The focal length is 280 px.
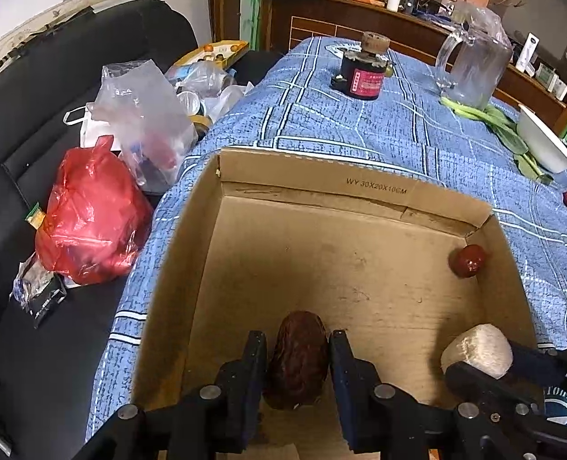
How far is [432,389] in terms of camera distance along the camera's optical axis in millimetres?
119

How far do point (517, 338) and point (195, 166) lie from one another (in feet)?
0.888

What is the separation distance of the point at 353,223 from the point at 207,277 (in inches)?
3.93

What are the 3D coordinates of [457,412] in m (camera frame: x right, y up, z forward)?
(0.050, -0.050, 0.055)

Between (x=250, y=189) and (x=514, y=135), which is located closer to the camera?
(x=250, y=189)

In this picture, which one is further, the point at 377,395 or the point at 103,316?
the point at 103,316

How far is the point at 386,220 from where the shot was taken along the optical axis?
187mm

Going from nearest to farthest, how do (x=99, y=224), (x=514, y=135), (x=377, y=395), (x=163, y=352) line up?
(x=377, y=395)
(x=163, y=352)
(x=514, y=135)
(x=99, y=224)

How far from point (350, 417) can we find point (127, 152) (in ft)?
1.991

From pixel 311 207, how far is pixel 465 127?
0.305 m

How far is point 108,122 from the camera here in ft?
1.530

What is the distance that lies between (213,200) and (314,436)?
0.140 m

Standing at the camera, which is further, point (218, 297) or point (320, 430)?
point (218, 297)

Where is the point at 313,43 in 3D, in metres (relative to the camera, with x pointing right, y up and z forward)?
(0.052, 0.370, 0.455)

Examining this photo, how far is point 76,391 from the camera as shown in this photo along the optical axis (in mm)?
360

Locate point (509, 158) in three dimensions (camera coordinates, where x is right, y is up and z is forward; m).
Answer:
(0.320, 0.116, 0.294)

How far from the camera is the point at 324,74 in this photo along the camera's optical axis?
0.339m

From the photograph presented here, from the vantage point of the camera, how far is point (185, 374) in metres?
0.115

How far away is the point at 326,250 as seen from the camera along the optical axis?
0.550 ft

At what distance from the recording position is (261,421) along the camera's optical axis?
4.11 inches

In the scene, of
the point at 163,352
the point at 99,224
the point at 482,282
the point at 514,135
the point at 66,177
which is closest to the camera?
the point at 163,352

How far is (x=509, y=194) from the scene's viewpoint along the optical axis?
230mm

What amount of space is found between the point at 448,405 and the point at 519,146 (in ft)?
1.357
